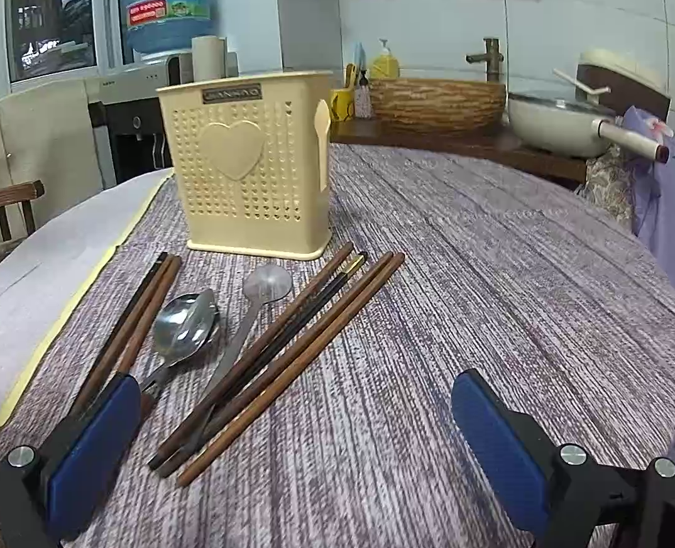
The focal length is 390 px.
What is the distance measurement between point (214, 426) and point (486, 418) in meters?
0.131

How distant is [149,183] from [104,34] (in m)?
0.813

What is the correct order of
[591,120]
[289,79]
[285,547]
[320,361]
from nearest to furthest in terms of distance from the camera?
1. [285,547]
2. [320,361]
3. [289,79]
4. [591,120]

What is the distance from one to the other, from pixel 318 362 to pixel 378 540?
112mm

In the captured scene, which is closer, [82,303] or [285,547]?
[285,547]

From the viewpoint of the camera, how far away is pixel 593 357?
0.207 m

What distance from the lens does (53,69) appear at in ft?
2.608

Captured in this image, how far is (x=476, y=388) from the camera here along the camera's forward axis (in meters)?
0.102

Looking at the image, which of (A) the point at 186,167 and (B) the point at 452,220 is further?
(B) the point at 452,220

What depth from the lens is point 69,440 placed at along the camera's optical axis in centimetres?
6.5

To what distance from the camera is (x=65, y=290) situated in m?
0.282

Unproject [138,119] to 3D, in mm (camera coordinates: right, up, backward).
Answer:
(-532, 422, -890)

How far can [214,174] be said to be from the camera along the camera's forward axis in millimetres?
309

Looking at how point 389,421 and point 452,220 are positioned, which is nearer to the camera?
point 389,421

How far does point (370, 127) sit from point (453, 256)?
793mm

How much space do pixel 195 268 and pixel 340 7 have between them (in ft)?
4.194

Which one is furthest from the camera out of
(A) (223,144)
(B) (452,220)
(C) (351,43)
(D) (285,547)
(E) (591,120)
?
(C) (351,43)

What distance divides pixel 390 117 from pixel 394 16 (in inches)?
20.57

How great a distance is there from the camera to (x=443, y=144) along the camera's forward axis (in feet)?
2.698

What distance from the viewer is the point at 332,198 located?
47.3cm

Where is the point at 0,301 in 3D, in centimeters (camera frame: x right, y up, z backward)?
(-31.3, -2.9, -26.0)

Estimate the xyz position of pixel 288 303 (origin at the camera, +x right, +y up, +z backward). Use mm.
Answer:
(-35, -21, -271)

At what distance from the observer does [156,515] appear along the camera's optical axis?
12.5 cm
